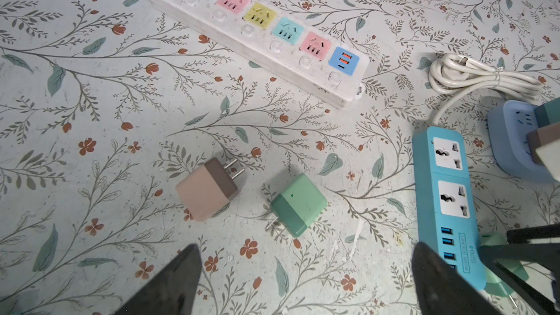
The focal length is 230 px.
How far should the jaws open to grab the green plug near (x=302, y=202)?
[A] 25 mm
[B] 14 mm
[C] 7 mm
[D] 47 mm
D
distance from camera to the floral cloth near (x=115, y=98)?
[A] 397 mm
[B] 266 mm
B
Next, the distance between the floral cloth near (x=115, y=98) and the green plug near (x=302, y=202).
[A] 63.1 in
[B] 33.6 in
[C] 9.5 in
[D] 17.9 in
C
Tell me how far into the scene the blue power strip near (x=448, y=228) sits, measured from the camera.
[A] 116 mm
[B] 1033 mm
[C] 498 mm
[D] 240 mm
D
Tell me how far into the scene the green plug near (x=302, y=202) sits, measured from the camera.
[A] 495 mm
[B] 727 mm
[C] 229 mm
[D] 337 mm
C
